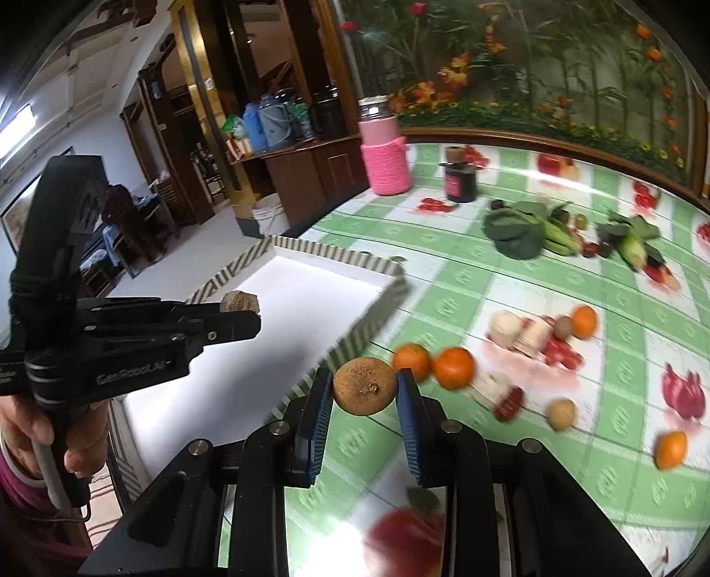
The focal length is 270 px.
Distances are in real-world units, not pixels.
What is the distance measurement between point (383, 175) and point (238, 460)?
473mm

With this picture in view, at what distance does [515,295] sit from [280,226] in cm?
185.3

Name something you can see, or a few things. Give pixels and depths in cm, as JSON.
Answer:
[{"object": "round brown fruit", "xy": [365, 386], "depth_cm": 11.0}]

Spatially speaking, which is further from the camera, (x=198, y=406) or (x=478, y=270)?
(x=478, y=270)

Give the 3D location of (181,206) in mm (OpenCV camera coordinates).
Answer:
(-2475, -1356, 2965)

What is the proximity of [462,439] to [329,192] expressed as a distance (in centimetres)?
155.6

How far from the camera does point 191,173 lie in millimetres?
2802

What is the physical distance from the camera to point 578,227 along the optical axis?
0.302 metres

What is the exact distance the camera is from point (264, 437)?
72 millimetres

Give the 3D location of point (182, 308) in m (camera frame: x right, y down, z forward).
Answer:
(-0.118, 0.002, 0.152)

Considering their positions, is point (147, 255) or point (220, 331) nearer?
point (220, 331)

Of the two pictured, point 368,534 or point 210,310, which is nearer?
point 368,534

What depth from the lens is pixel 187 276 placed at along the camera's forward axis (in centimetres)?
208.5

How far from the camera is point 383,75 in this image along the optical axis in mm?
1002

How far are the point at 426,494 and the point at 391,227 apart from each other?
337 mm

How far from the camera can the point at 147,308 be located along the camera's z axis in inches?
5.65

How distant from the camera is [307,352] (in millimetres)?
247

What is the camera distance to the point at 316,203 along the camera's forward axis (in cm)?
152.1
